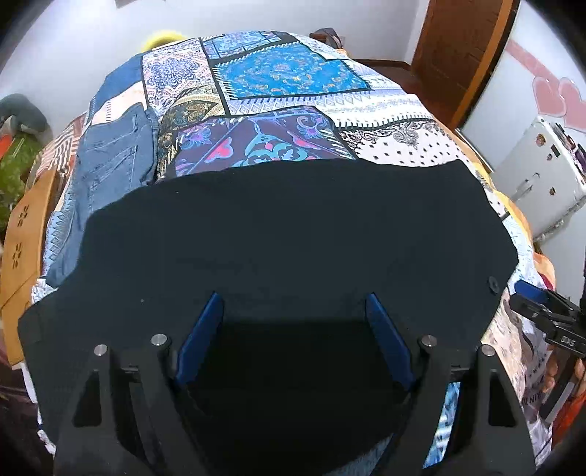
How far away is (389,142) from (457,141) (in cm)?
18.4

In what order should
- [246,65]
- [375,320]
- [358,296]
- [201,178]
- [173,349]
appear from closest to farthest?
1. [173,349]
2. [375,320]
3. [358,296]
4. [201,178]
5. [246,65]

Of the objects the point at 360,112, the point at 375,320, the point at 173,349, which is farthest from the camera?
the point at 360,112

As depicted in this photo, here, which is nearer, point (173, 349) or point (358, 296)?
point (173, 349)

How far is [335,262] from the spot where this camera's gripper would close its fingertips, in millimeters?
33

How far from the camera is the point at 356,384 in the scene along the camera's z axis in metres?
0.101

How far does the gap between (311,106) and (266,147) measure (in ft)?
0.474

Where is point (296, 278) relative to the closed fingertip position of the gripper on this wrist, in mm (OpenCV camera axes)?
(1, -10, 0)

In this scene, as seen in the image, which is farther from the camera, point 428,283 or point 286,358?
point 428,283

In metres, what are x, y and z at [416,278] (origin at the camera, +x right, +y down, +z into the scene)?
(0.085, 0.029, 0.139)

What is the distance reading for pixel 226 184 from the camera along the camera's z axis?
0.157 metres

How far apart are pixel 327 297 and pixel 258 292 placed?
3.9 cm

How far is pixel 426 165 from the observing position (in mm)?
262

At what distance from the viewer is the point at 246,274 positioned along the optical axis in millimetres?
129

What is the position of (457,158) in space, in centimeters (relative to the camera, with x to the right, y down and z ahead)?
(26.7, -12.8, 28.1)

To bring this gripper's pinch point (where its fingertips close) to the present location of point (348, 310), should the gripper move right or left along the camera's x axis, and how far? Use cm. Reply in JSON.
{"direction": "right", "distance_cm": 3.2}

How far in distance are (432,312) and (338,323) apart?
70mm

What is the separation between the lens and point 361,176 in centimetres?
17.6

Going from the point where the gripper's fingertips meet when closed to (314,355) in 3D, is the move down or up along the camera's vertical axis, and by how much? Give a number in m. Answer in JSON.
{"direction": "down", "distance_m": 0.029}

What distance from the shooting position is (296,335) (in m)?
0.115

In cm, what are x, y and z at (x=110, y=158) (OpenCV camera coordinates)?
(-32.3, -13.8, 27.9)

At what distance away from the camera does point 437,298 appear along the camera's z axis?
0.435ft

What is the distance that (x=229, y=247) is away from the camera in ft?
0.446

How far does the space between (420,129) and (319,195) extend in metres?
0.268

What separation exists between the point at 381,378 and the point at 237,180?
0.162 metres

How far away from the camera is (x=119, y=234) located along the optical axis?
132mm

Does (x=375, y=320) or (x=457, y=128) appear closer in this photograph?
(x=375, y=320)
